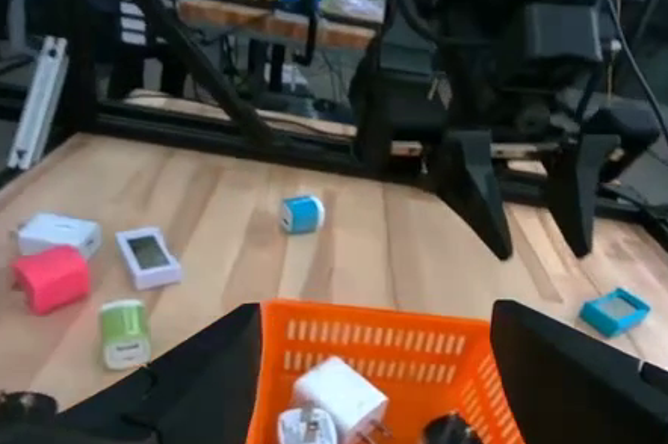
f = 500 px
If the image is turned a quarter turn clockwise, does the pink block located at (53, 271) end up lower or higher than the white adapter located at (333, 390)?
higher
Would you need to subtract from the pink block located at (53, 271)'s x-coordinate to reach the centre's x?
no
